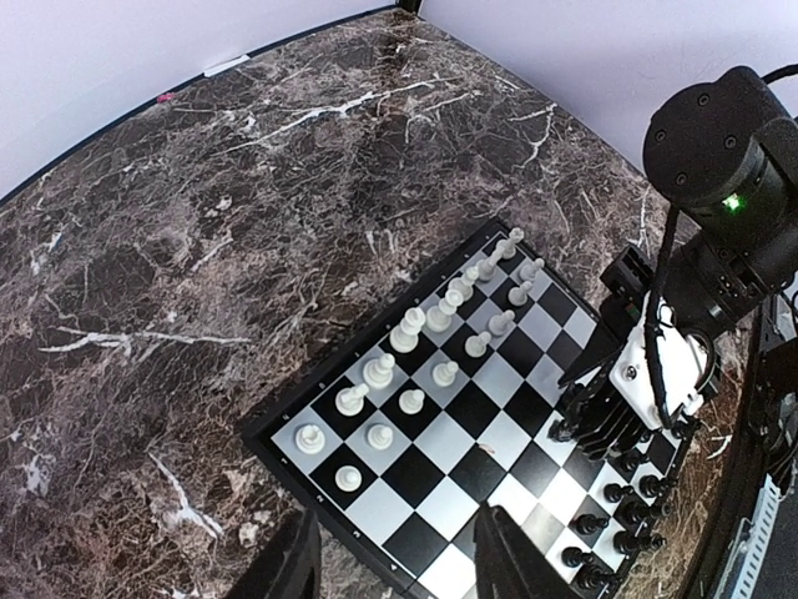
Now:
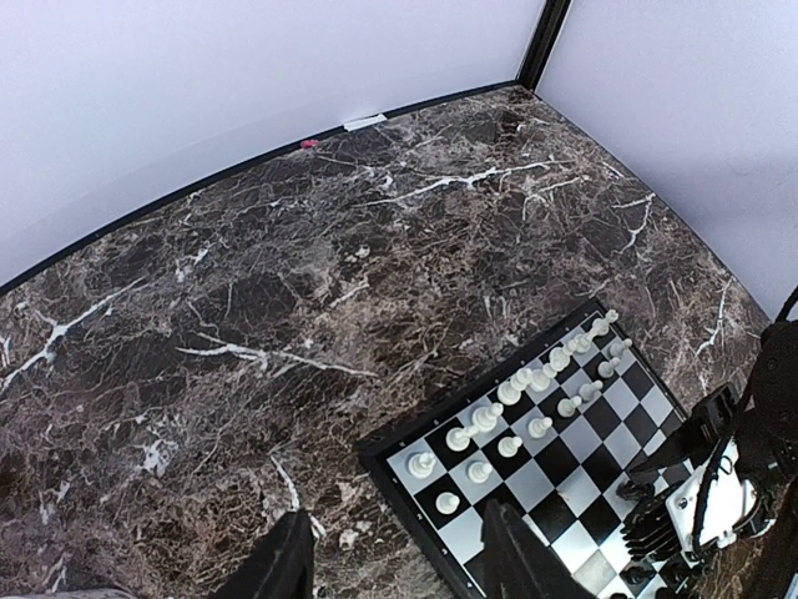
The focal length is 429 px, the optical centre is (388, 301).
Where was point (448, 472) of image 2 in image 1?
[344, 442]
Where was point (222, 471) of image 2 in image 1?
[103, 478]
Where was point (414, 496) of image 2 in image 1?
[309, 475]
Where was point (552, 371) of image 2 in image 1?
[450, 306]
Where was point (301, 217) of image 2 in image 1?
[156, 178]
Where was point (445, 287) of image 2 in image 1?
[320, 228]
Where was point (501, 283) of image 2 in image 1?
[385, 215]
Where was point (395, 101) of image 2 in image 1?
[260, 39]
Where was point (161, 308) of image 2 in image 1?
[20, 308]
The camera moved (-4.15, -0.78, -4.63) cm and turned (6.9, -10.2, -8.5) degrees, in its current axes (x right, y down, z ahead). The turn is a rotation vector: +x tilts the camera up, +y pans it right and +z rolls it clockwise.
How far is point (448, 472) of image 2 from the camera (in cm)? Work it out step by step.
In image 1: (344, 442)
Lens distortion: too large to triangulate
Estimated depth: about 29.6 cm
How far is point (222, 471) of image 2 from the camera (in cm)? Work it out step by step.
In image 1: (103, 478)
Lens distortion: too large to triangulate
Estimated depth: about 28.9 cm
